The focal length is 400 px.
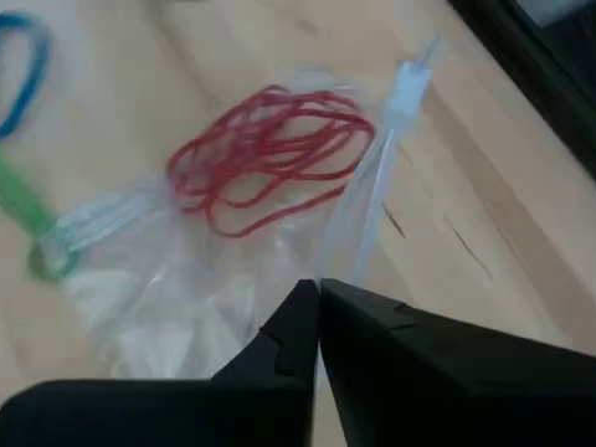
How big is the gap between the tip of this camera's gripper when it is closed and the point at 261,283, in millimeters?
88

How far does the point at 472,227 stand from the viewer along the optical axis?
0.225 m

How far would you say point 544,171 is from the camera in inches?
9.70

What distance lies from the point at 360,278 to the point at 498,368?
154mm

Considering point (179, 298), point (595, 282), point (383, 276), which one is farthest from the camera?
point (595, 282)

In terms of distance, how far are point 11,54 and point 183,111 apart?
0.100 meters

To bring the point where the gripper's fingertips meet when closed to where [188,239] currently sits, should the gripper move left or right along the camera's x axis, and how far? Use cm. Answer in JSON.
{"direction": "left", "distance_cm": 5.9}

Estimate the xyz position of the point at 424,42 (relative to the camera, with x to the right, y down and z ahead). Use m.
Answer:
(0.081, -0.117, 0.264)

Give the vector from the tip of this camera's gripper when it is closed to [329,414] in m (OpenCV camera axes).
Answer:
(0.009, 0.066, 0.070)

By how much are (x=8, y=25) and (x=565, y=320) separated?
0.345m

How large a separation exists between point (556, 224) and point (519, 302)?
5.6 cm

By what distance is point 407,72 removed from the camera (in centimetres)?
25.4

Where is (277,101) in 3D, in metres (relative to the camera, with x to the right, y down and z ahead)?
(-0.012, -0.070, 0.229)

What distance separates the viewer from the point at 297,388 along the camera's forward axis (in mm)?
35

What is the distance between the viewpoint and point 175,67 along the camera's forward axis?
0.226 metres

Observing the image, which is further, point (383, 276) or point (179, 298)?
point (383, 276)

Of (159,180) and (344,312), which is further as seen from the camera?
(159,180)

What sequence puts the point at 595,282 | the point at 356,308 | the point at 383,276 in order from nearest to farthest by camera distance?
the point at 356,308 → the point at 383,276 → the point at 595,282

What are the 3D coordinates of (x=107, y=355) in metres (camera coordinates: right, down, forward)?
(-0.084, 0.058, 0.171)

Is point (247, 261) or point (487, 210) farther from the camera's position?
point (487, 210)

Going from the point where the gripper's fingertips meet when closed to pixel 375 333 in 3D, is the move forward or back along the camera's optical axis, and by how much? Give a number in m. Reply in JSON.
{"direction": "back", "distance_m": 0.040}

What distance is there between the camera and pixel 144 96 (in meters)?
0.217

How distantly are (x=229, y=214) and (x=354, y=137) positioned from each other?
0.085m

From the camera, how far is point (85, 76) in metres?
0.215

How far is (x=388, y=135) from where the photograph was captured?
0.772 feet

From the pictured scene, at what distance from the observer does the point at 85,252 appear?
0.603 ft

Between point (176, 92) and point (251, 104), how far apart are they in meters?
0.042
